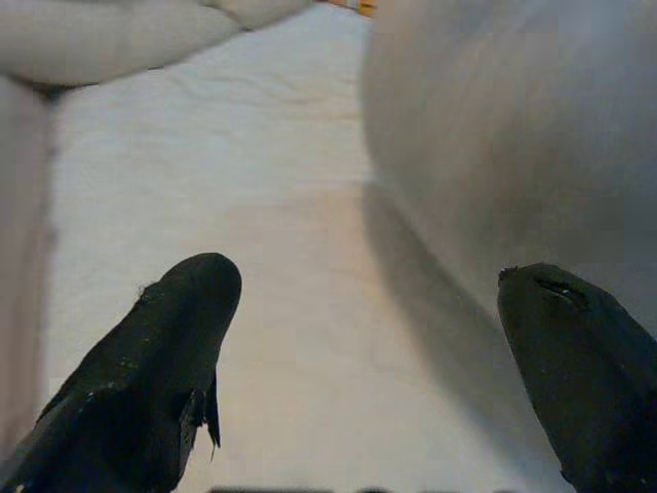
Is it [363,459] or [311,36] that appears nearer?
[363,459]

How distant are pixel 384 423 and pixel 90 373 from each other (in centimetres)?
29.7

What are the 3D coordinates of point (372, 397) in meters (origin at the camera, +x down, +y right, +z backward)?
(0.119, 0.032, -0.339)

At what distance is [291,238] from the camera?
0.484 meters

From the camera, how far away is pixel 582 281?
83mm

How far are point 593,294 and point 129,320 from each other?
83 mm

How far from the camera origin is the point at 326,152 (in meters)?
0.604

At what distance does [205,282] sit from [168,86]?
2.993ft

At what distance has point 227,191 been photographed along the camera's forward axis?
572 mm

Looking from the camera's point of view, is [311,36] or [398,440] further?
[311,36]

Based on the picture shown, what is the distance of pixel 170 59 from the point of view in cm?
96.2

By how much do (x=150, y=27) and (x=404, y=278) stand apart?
35.00 inches

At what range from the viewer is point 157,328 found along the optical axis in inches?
2.66

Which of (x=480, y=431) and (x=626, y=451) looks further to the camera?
(x=480, y=431)

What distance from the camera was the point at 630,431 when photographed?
62 mm

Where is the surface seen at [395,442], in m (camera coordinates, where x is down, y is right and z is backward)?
(0.143, 0.047, -0.314)

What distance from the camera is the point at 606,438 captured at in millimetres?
67
